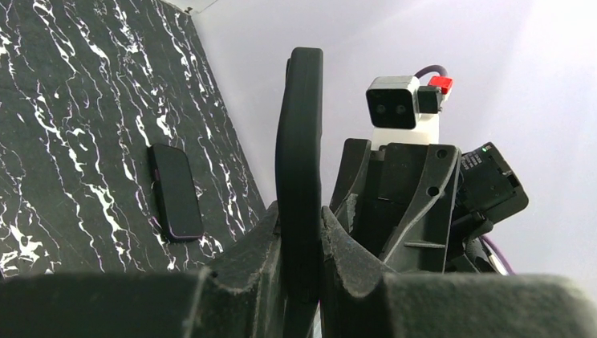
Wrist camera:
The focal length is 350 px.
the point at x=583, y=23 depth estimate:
59 cm
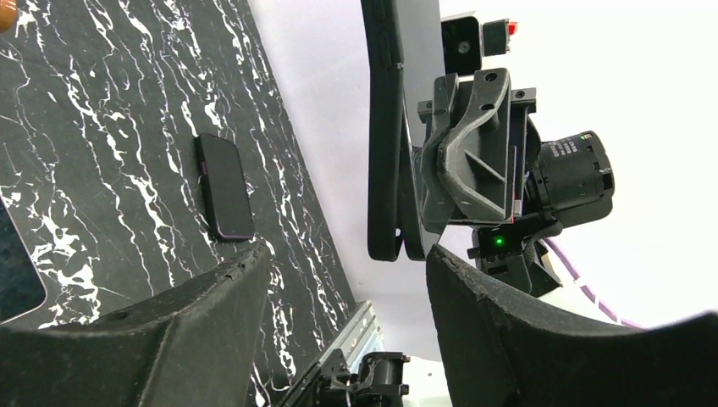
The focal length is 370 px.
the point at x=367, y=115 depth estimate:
75 cm
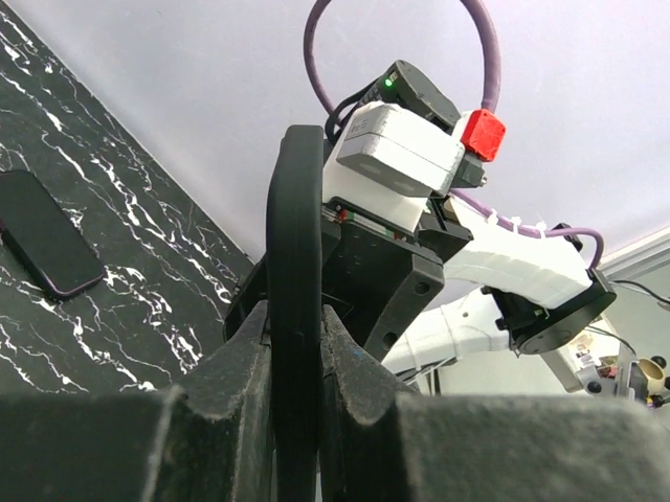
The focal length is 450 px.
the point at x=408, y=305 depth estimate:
23 cm
